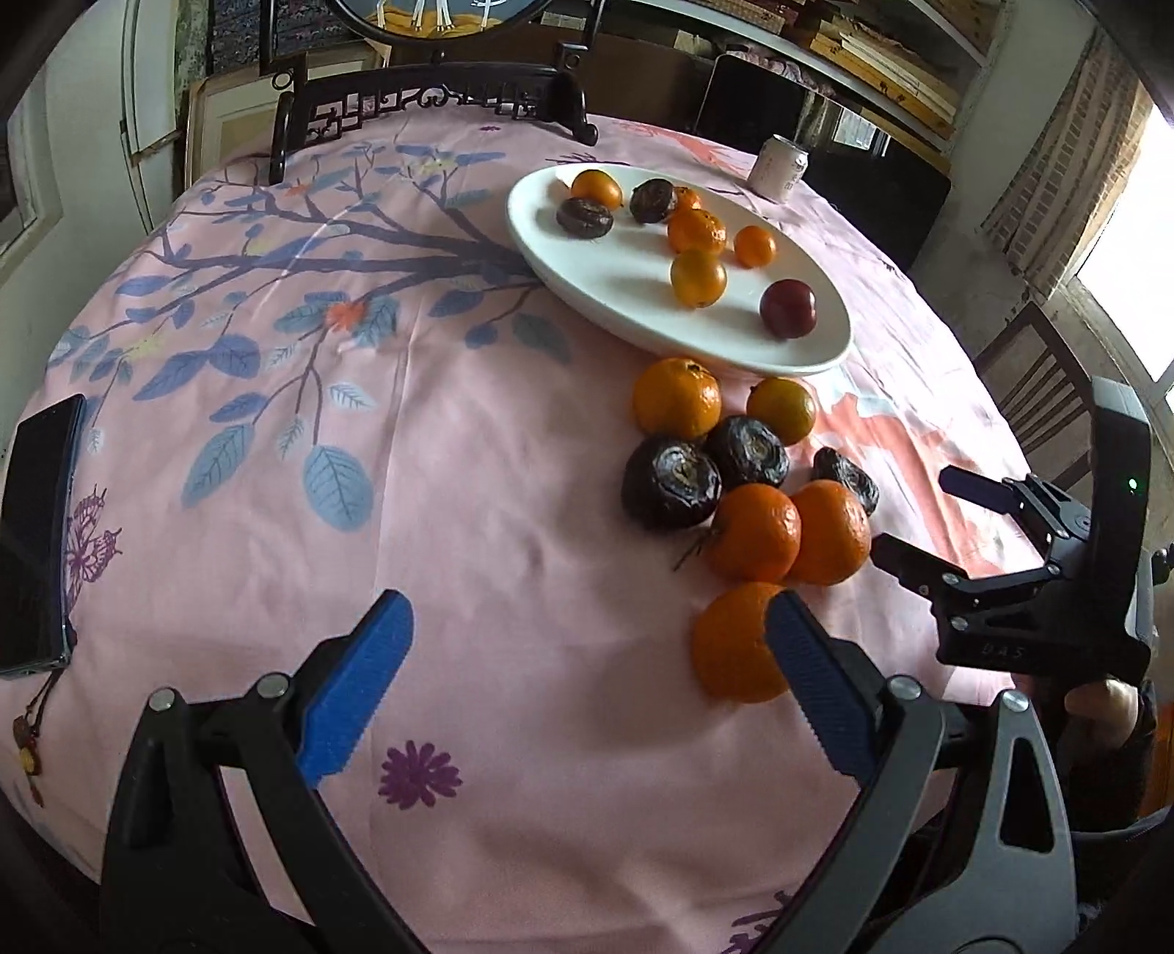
<question>Tell me if the fruit at (674, 395) would slide into a 0.029m opening without touching the sides. Return JSON.</question>
<answer>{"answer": false}</answer>
<question>What's the camera depth reading for the large orange mandarin at (735, 664)? Answer in metres. Return JSON.</question>
<answer>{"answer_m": 0.134}</answer>
<question>For my depth test, please say which of the white plate at (613, 279) and the fruit at (674, 395) is the farther object. Return JSON.</question>
<answer>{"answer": "white plate"}</answer>
